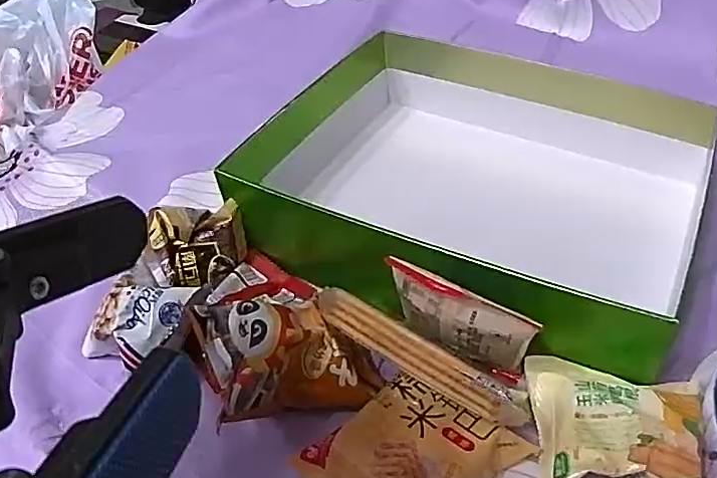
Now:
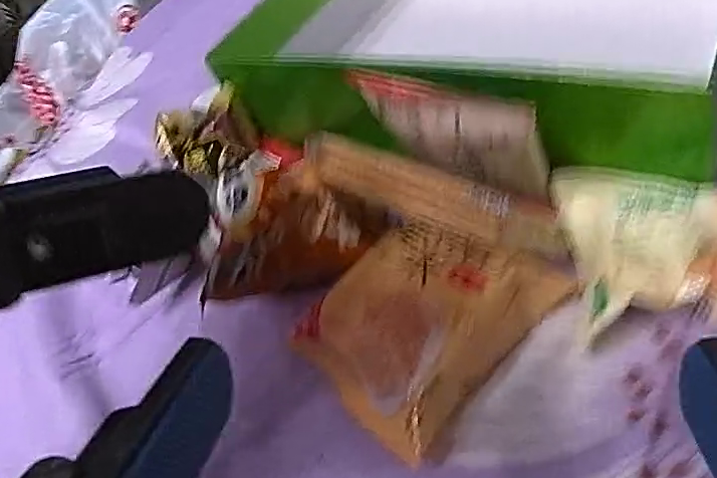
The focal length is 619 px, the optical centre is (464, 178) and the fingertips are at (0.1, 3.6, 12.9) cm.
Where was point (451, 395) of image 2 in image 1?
out of view
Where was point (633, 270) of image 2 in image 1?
[589, 450]
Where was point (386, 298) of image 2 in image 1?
[387, 443]
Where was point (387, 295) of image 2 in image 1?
[388, 441]
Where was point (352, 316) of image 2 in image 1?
[356, 454]
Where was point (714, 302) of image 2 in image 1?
[644, 477]
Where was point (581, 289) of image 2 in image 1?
[540, 453]
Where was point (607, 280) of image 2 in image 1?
[568, 455]
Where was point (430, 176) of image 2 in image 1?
[433, 348]
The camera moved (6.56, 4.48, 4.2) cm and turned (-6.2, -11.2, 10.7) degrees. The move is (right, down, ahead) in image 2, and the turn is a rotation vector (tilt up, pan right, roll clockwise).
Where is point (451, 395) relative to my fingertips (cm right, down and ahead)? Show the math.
In image 1: out of view, so can't triangulate
Estimated depth ≈ 19.9 cm
Right of the camera ≈ -0.4 cm
Down from the camera ≈ 7.3 cm
From the fingertips = (right, down, depth) - fingertips = (-0.4, 7.3, 19.9) - (0.1, 3.6, 12.9) = (-0.5, 3.7, 7.0) cm
Is that point where the fingertips would close? no
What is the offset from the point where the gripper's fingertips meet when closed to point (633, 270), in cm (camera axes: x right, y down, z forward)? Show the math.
In image 1: (589, 450)
Lens distortion: too large to triangulate
Estimated depth ≈ 20.1 cm
Right of the camera ≈ 5.7 cm
Down from the camera ≈ 3.1 cm
From the fingertips = (right, down, depth) - fingertips = (5.7, 3.1, 20.1) - (0.1, 3.6, 12.9) = (5.6, -0.5, 7.2) cm
Is that point where the fingertips would close? no
